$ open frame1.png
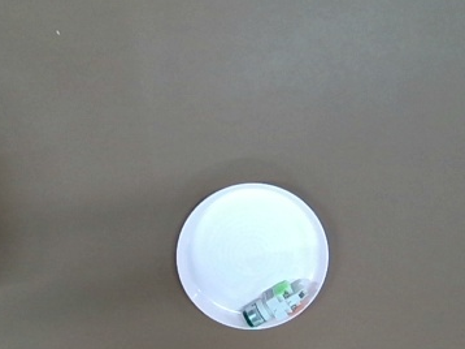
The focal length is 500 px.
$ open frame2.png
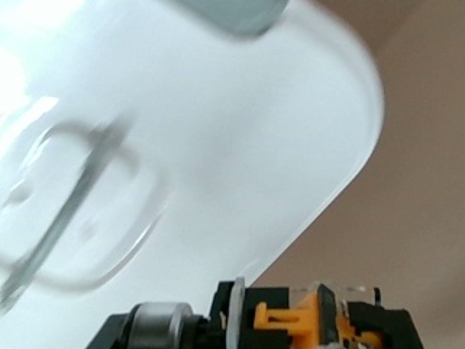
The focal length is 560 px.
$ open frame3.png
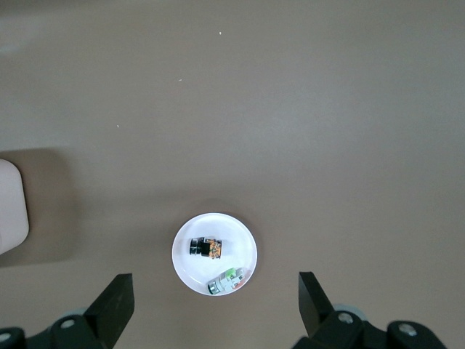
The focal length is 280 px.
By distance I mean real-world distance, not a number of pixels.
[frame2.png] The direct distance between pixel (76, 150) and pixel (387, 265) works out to 36 cm.
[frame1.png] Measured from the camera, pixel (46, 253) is 63 cm away.
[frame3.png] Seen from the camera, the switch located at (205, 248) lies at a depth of 59 cm.
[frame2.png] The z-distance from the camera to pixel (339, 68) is 25 cm.
